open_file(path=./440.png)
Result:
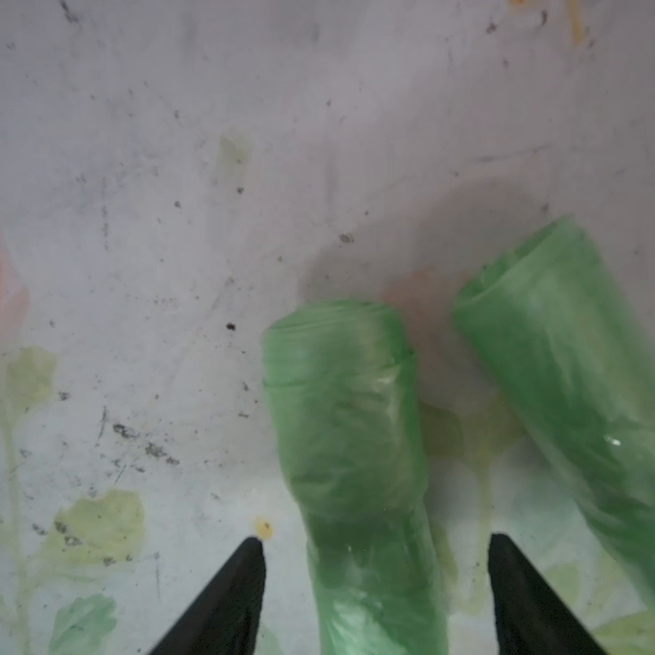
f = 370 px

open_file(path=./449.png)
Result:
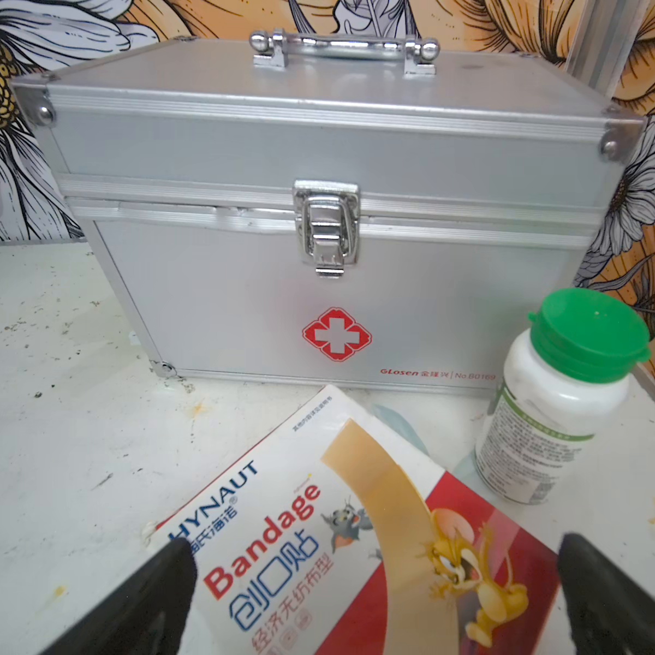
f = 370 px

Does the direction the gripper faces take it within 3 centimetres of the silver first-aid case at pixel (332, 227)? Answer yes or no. no
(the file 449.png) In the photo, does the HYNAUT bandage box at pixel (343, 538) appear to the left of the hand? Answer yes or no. yes
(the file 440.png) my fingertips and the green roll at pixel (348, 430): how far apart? ~3.3 centimetres
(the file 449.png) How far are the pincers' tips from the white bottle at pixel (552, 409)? ~9.5 centimetres
